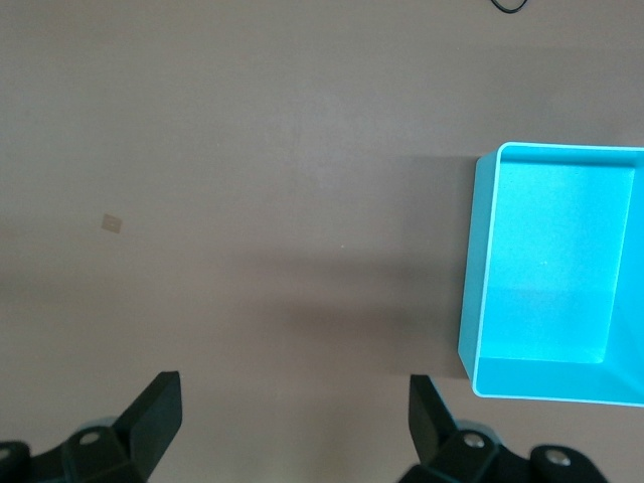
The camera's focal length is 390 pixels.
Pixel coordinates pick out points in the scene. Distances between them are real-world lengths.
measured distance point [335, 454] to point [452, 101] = 57.0 centimetres
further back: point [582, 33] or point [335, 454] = point [335, 454]
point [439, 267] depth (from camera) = 57.4 centimetres
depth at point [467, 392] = 60.1 centimetres
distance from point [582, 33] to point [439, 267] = 36.8 centimetres
